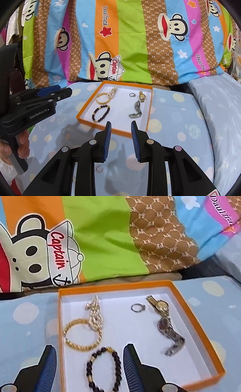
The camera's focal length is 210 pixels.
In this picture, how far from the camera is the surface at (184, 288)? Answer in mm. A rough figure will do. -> around 423 mm
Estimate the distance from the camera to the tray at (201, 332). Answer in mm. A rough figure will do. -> around 300 mm
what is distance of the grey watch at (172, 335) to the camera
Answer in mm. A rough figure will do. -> around 317 mm
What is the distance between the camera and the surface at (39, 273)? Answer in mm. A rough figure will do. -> around 400 mm
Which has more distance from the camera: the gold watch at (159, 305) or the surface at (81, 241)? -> the surface at (81, 241)
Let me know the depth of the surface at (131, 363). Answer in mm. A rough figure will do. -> around 106 mm
